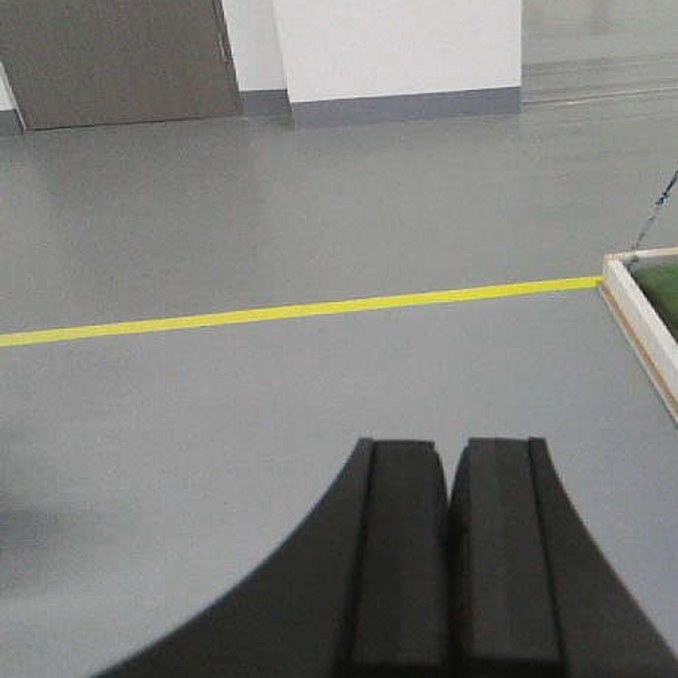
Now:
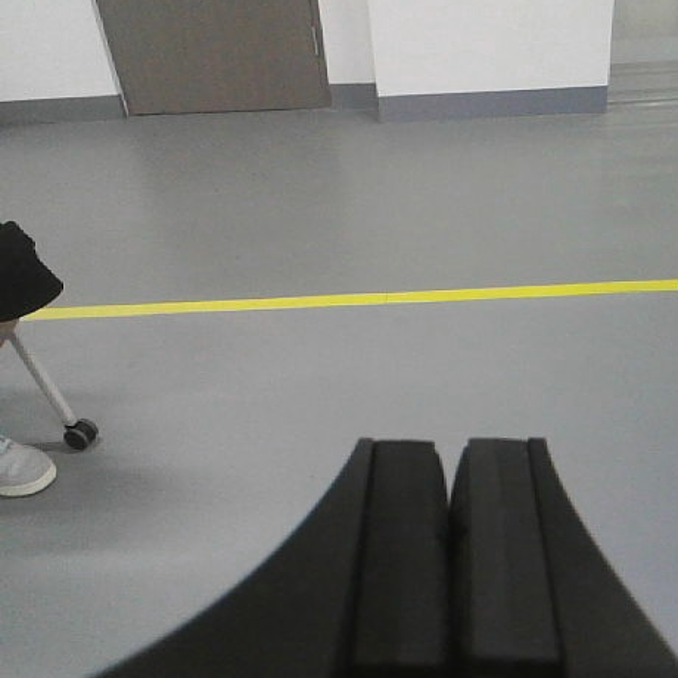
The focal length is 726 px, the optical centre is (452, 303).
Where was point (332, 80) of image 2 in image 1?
[242, 87]
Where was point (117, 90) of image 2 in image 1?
[12, 105]
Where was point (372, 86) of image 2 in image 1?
[283, 92]
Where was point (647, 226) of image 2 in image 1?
[562, 224]
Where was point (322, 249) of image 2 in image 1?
[235, 263]
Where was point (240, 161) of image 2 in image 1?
[147, 174]
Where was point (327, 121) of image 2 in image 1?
[239, 129]
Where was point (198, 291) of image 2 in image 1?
[103, 313]
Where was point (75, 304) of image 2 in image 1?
out of view
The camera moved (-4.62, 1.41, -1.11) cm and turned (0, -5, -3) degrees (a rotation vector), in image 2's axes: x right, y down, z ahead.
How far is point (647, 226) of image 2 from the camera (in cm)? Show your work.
Match in image 1: (562, 224)
Lens distortion: small
Without the rotation = (562, 224) rotated by (0, 5, 3) degrees = (632, 230)
Parallax in x = 632 - 647 = -15 px
Pixels from centre = 632 - 452 = 180 px
Depth = (focal length × move right - pixels from centre × move ahead) / parallax = (726 × (-4.62) - 180 × (-1.11)) / (-15) = (-3354.12 - (-199.8)) / (-15) = -3154.32 / (-15) = 210.3 cm
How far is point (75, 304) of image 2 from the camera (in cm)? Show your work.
Match in image 1: out of view, so can't triangulate
Depth by eye ≈ 192.4 cm
